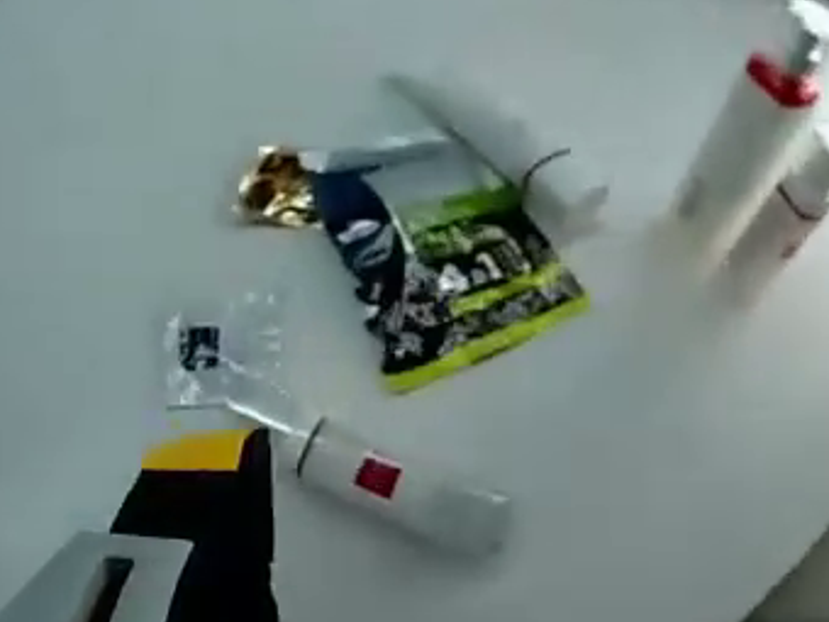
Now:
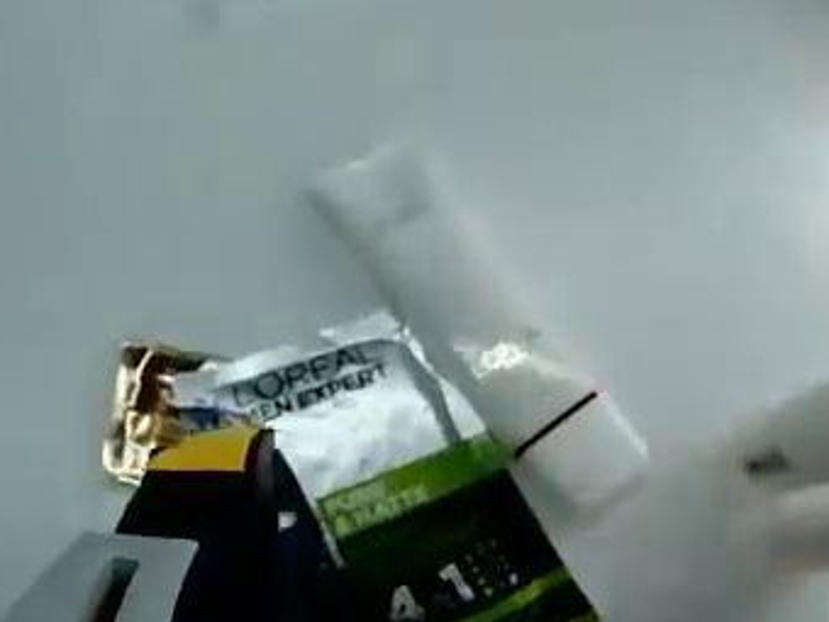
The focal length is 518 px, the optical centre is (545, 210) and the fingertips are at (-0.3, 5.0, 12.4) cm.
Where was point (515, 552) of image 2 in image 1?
[528, 249]
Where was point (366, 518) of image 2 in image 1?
[428, 222]
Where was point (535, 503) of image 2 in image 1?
[540, 223]
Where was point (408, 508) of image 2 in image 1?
[456, 218]
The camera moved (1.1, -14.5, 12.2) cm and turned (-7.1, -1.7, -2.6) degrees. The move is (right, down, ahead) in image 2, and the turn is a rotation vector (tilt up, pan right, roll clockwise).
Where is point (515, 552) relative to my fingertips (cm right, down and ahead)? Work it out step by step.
In image 1: (528, 249)
Lens distortion: too large to triangulate
Depth by eye ≈ 16.6 cm
Right of the camera ≈ -1.1 cm
Down from the camera ≈ 13.0 cm
From the fingertips = (right, down, depth) - fingertips = (-1.1, 13.0, 16.6) - (-0.3, 5.0, 12.4) = (-0.8, 8.0, 4.2) cm
Between the fingers? no
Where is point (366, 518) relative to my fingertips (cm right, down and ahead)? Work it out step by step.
In image 1: (428, 222)
Lens distortion: too large to triangulate
Depth by eye ≈ 15.9 cm
Right of the camera ≈ -6.6 cm
Down from the camera ≈ 11.4 cm
From the fingertips = (right, down, depth) - fingertips = (-6.6, 11.4, 15.9) - (-0.3, 5.0, 12.4) = (-6.3, 6.4, 3.5) cm
Between the fingers? no
